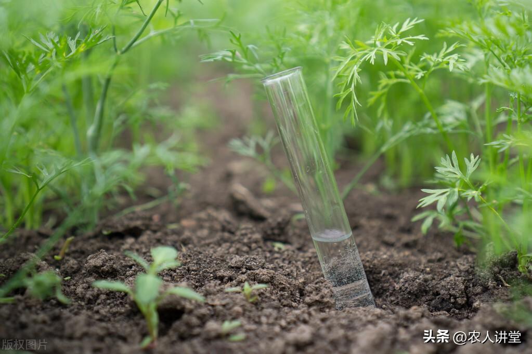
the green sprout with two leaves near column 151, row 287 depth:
8.9 in
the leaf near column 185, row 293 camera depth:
9.1 in
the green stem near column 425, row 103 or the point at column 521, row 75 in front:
The point at column 521, row 75
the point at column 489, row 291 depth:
10.8 in
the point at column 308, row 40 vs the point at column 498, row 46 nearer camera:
The point at column 498, row 46
